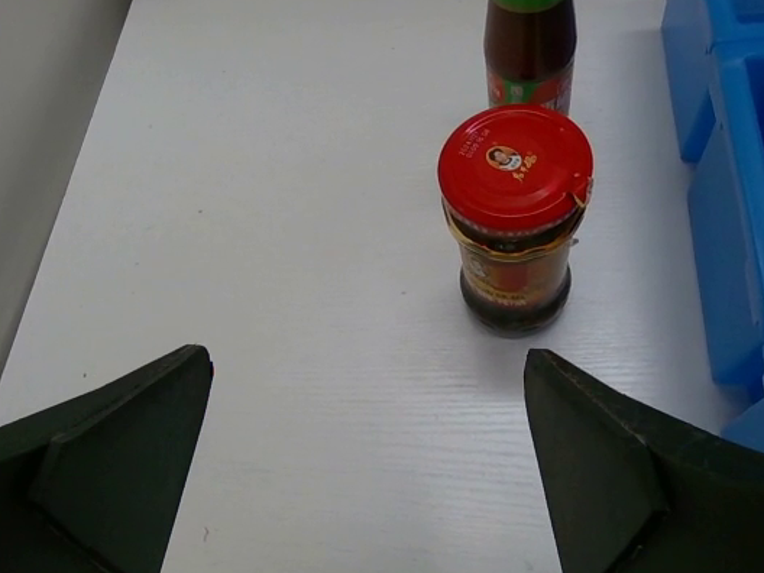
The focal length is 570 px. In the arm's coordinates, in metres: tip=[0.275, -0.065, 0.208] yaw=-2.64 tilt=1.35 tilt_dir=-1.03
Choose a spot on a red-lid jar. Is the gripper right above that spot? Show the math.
Red-lid jar: at (515, 167)
Going straight down, the gripper lands at: (434, 479)
Offset right in the picture ~ 0.051 m
Offset up in the picture ~ 0.105 m
Picture right, in the arm's axes = (cos(yaw), sin(yaw)) = (cos(-2.64), sin(-2.64)) = (-0.877, -0.481)
Picture up, in the arm's axes = (-sin(yaw), cos(yaw)) = (0.481, -0.877)
Move = offset right * picture right + offset up * picture up = 0.051 * (-0.877, -0.481) + 0.105 * (0.481, -0.877) = (0.006, -0.117) m
Target = tip + move = (0.275, -0.065) + (0.006, -0.117) = (0.281, -0.182) m
Distance to move = sqrt(0.006**2 + (-0.117)**2) = 0.117 m
Lined up (within 0.02 m)? 0.117 >= 0.02, so no
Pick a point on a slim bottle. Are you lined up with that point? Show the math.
Slim bottle: at (531, 12)
Going straight down, the gripper lands at: (434, 479)
Offset right in the picture ~ 0.070 m
Offset up in the picture ~ 0.208 m
Picture right, in the arm's axes = (cos(yaw), sin(yaw)) = (cos(-2.64), sin(-2.64)) = (-0.877, -0.481)
Picture up, in the arm's axes = (-sin(yaw), cos(yaw)) = (0.481, -0.877)
Move = offset right * picture right + offset up * picture up = 0.070 * (-0.877, -0.481) + 0.208 * (0.481, -0.877) = (0.039, -0.216) m
Target = tip + move = (0.275, -0.065) + (0.039, -0.216) = (0.314, -0.281) m
Distance to move = sqrt(0.039**2 + (-0.216)**2) = 0.219 m
Lined up (within 0.02 m)? 0.219 >= 0.02, so no
